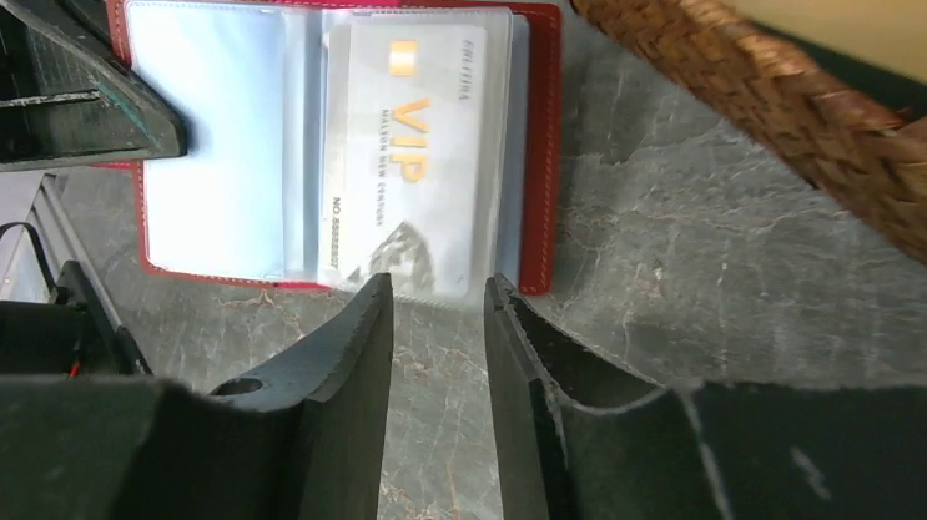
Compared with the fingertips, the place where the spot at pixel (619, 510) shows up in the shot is lower.
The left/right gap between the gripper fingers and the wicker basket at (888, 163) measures 76 millimeters to the right.
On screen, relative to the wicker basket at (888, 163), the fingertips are lower.
